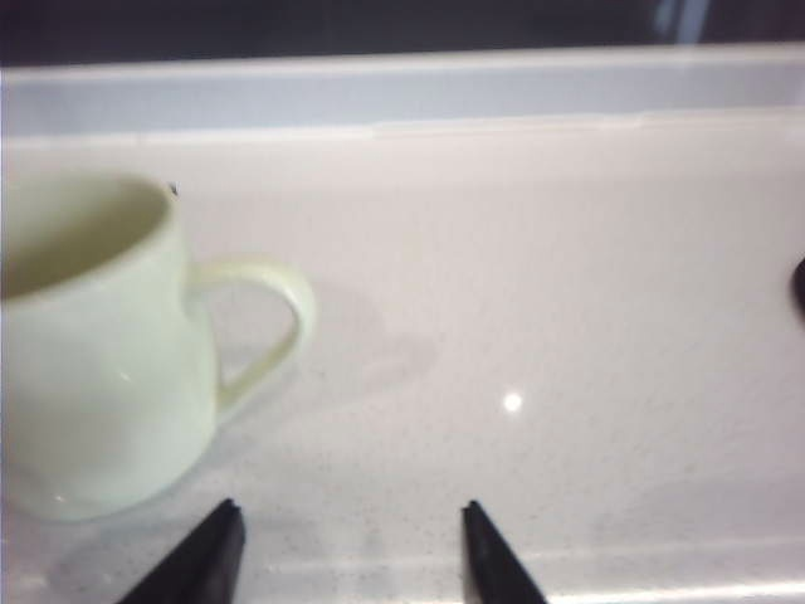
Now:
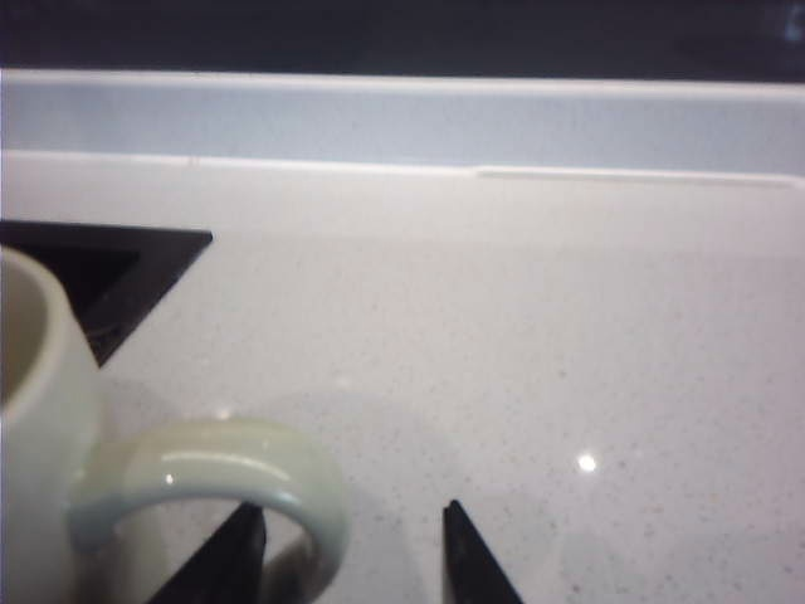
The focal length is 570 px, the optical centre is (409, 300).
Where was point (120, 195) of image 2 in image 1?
[88, 170]
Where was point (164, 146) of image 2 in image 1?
[114, 129]
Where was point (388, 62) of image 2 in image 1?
[293, 48]
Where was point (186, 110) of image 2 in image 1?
[132, 97]
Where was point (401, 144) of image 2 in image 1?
[312, 112]
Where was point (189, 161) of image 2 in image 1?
[137, 140]
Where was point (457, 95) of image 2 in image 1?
[350, 71]
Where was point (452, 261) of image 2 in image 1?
[357, 192]
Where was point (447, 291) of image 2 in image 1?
[355, 211]
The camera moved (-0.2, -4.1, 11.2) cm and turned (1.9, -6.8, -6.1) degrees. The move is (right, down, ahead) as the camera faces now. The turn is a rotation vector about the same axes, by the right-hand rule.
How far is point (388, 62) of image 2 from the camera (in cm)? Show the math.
Match in image 1: (293, 48)
Lens distortion: small
Without the rotation = (293, 48) rotated by (-1.9, 6.8, 6.1) degrees = (389, 67)
Parallax in y = 67 − 62 = 5 px, too small to triangulate
Depth by eye ≈ 36.2 cm
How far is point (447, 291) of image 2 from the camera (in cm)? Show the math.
Match in image 1: (355, 211)
Lens distortion: small
Without the rotation = (355, 211) rotated by (-1.9, 6.8, 6.1) degrees = (431, 229)
Parallax in y = 229 − 291 = -62 px
Pixels from centre = 229 − 300 = -71 px
Depth = (focal length × move down − pixels from centre × move ahead) ÷ parallax = (570 × (-4.1) − (-71) × 11.2) ÷ (-62) = (-2337 − (-795.2)) ÷ (-62) = -1541.8 ÷ (-62) = 24.9 cm
